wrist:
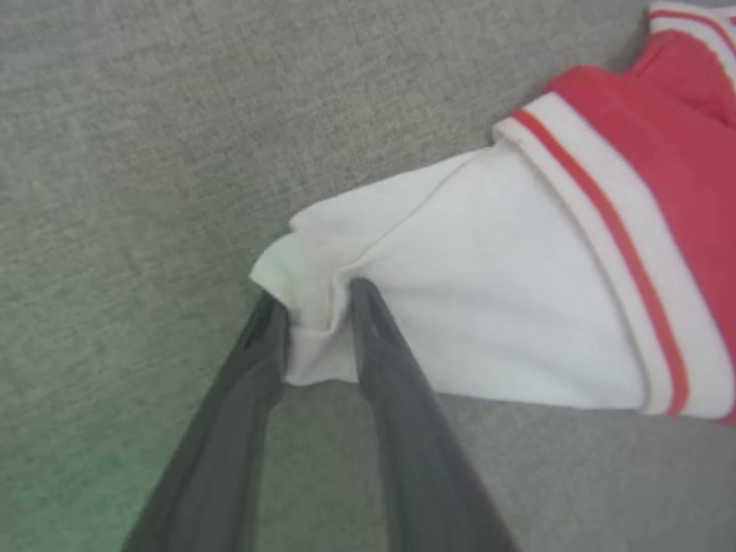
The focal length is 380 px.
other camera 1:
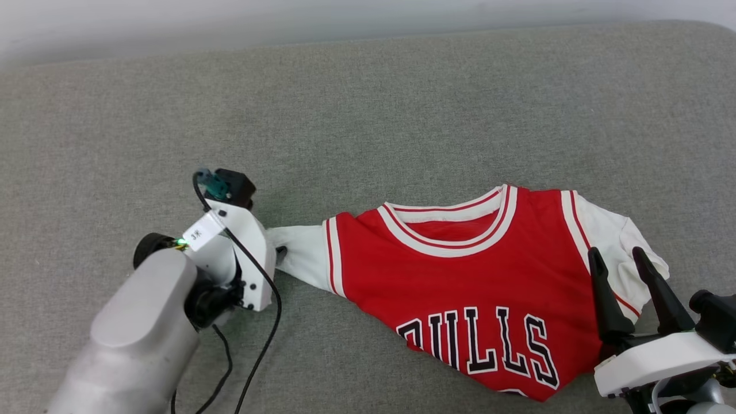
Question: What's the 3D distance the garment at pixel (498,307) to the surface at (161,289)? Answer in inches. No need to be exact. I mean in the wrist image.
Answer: 3

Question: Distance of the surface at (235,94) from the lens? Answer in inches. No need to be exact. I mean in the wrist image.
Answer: 3

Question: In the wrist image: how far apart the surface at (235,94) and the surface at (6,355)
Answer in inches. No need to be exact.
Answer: 3

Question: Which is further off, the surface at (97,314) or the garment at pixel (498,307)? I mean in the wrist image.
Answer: garment at pixel (498,307)

